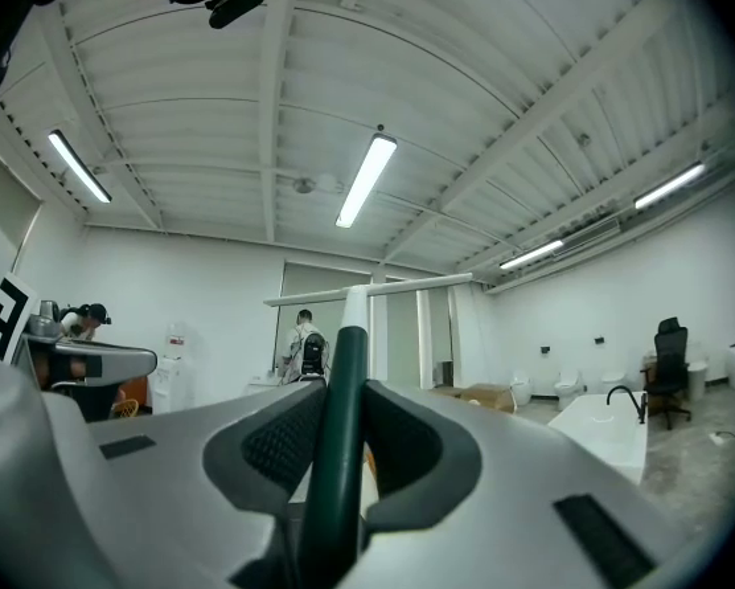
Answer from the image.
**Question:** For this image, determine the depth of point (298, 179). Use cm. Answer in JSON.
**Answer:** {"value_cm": 148.6}

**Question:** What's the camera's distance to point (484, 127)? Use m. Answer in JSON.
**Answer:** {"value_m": 1.288}

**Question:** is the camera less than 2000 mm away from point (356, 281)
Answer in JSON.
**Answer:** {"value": false}

